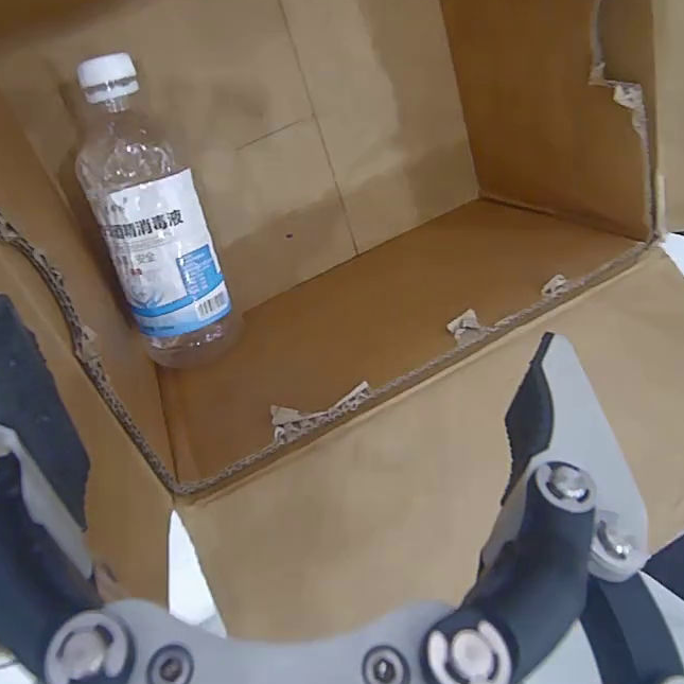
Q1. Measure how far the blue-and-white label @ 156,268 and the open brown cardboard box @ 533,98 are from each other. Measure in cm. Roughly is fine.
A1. Close to 26 cm.

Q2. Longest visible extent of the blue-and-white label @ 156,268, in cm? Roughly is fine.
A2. around 9 cm

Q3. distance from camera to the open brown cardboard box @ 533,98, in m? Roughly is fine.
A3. About 0.31 m from the camera.

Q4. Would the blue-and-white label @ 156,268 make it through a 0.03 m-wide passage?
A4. No

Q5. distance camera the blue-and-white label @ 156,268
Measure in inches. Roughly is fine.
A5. 11 in, roughly.

